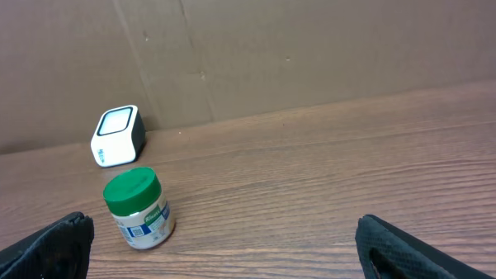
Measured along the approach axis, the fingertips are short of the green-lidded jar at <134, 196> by 6.7 inches.
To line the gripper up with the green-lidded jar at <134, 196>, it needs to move 4.3 inches left.
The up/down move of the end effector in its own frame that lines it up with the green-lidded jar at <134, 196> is 4.8 inches down.
